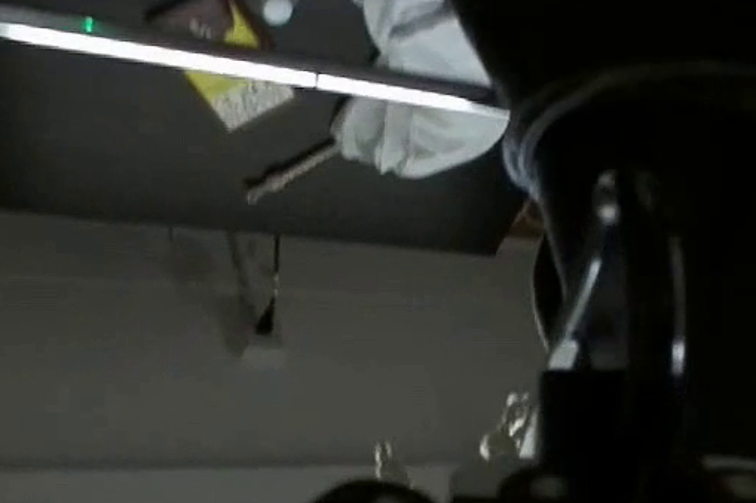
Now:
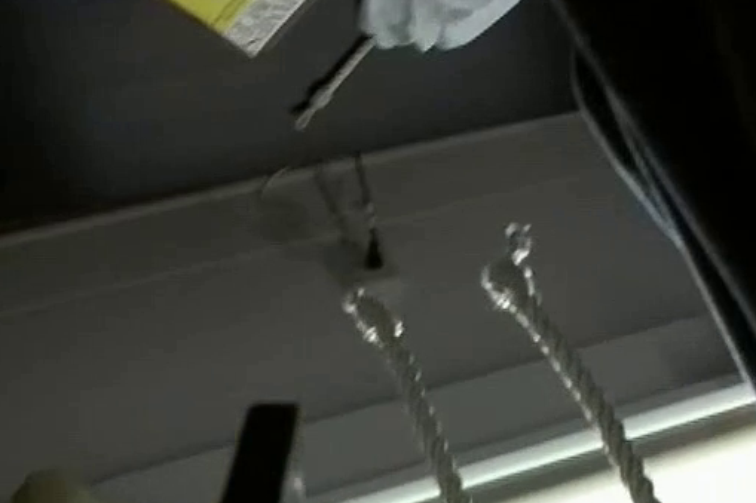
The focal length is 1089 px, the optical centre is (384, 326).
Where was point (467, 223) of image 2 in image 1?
[357, 316]
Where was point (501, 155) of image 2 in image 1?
[401, 260]
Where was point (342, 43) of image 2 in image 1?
[308, 141]
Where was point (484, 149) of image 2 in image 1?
[387, 250]
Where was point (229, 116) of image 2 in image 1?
[186, 171]
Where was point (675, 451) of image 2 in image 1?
out of view
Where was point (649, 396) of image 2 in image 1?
out of view
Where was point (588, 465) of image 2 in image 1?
out of view
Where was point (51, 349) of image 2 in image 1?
out of view
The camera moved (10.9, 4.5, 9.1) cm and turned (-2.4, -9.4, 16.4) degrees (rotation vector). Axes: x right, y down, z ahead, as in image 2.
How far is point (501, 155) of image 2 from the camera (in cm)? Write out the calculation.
Same point in image 1: (401, 260)
Lens distortion: small
Without the rotation = (401, 260) rotated by (2.4, 9.4, -16.4) degrees = (553, 185)
Parallax in x = 553 − 501 = 52 px
Pixels from centre = 553 − 384 = 169 px
Depth = (focal length × move right − pixels from centre × move ahead) ÷ parallax = (1089 × 10.9 − 169 × 9.1) ÷ 52 = (11870.1 − 1537.9) ÷ 52 = 10332.2 ÷ 52 = 198.7 cm
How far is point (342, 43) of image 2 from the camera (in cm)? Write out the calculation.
Same point in image 1: (308, 141)
Lens distortion: small
Without the rotation = (308, 141) rotated by (2.4, 9.4, -16.4) degrees = (429, 98)
Parallax in x = 429 − 342 = 87 px
Pixels from centre = 429 − 384 = 45 px
Depth = (focal length × move right − pixels from centre × move ahead) ÷ parallax = (1089 × 10.9 − 45 × 9.1) ÷ 87 = (11870.1 − 409.5) ÷ 87 = 11460.6 ÷ 87 = 131.7 cm
